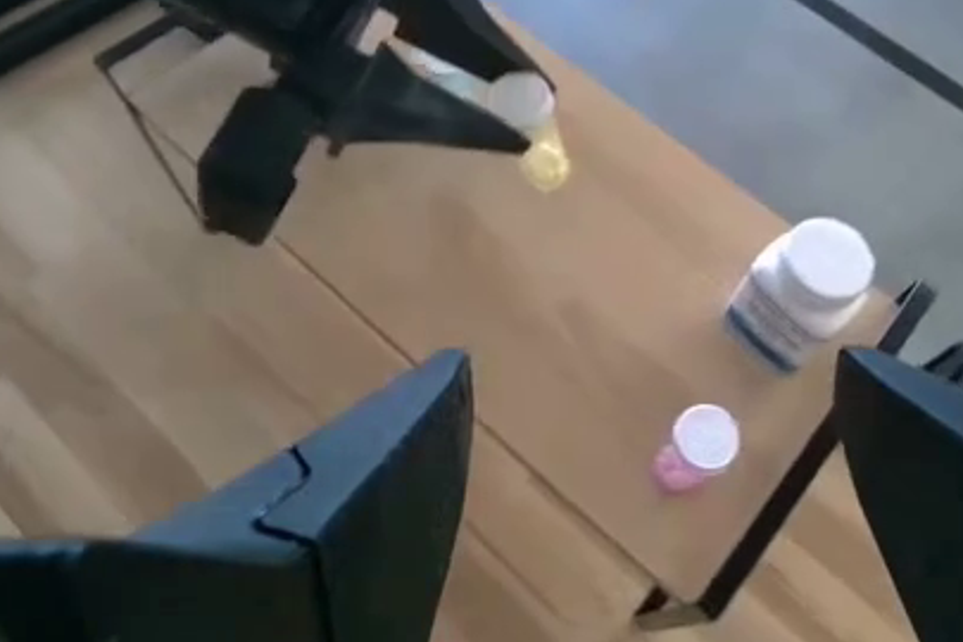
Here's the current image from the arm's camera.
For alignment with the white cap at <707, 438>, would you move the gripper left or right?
right
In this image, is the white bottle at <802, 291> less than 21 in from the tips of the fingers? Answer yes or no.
yes
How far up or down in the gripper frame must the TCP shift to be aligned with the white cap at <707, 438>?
127 mm down
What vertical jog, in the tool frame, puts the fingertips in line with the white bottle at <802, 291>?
78 mm down
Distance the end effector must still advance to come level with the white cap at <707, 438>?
around 168 mm
